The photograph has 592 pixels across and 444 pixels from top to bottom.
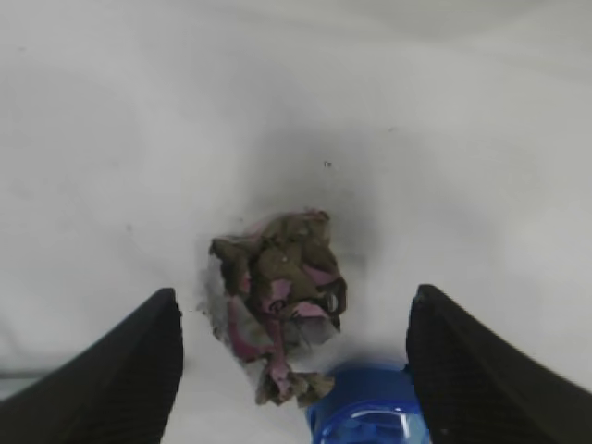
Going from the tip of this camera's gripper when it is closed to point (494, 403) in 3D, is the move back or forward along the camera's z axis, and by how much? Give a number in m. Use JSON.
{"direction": "back", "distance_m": 0.047}

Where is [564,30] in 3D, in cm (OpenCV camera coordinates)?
(7.5, -4.9, 12.8)

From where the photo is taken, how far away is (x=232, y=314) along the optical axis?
0.115 m

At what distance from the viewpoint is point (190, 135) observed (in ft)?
0.416

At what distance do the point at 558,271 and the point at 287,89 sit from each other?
10.5cm

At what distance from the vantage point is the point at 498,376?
0.076 meters

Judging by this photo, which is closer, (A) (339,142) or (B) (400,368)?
(A) (339,142)

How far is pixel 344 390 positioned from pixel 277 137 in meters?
0.081

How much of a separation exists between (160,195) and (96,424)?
0.071 metres

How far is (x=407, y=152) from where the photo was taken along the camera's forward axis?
0.438 ft

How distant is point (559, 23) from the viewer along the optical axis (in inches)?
5.01

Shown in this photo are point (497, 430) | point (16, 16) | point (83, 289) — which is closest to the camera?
point (497, 430)

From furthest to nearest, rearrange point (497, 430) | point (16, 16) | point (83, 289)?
1. point (83, 289)
2. point (16, 16)
3. point (497, 430)

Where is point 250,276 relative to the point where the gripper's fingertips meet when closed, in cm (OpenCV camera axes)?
(-1.2, -0.6, 0.1)

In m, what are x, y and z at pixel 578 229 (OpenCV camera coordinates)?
(0.089, 0.008, 0.145)

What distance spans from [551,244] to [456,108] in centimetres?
5.6

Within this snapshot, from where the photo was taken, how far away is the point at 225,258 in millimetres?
124

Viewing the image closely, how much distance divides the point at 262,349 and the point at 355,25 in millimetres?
88

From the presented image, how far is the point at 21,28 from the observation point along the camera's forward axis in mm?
116

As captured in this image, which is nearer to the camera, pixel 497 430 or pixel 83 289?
pixel 497 430

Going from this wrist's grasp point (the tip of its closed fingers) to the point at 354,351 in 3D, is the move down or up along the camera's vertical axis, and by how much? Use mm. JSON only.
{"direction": "down", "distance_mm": 23}

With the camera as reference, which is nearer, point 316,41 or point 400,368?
point 316,41

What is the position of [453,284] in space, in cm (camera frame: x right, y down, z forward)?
(5.0, 2.6, 14.7)

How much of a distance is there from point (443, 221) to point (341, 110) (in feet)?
0.155

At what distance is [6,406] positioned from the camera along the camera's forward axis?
0.227 feet

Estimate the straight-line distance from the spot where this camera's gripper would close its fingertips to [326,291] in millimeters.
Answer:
10

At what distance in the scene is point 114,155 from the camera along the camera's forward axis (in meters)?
0.127
